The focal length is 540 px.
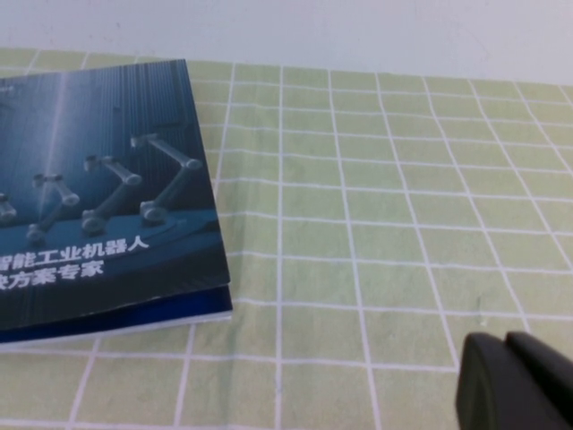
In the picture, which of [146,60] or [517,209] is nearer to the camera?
[517,209]

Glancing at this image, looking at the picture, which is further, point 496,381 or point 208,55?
point 208,55

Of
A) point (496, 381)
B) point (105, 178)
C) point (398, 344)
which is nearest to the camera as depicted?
point (496, 381)

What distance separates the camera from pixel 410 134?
0.495 metres

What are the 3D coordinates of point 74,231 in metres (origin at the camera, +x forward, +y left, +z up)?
(0.340, 0.131, -0.003)

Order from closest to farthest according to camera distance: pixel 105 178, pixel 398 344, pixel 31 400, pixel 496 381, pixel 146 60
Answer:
pixel 496 381, pixel 31 400, pixel 398 344, pixel 105 178, pixel 146 60

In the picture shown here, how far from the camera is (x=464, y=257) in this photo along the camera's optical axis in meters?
0.375

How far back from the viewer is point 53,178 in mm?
382

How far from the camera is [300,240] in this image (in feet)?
1.217

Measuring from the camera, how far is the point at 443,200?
423 mm

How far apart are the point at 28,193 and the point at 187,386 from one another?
0.606 feet

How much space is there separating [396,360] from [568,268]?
0.159 m

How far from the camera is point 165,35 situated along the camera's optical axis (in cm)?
56.4

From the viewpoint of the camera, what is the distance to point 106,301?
299 millimetres

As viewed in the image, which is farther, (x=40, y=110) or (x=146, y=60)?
(x=146, y=60)

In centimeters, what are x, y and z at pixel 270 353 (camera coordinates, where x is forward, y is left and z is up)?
(29.9, 0.8, -6.9)

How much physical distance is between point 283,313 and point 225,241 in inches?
2.82

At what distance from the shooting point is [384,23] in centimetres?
55.7

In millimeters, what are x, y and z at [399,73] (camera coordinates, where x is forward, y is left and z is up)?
(589, -124, 166)

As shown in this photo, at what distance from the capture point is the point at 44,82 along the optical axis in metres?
0.480

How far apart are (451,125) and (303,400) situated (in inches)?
13.11

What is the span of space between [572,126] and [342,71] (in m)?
0.234

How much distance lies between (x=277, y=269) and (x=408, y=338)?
0.297ft
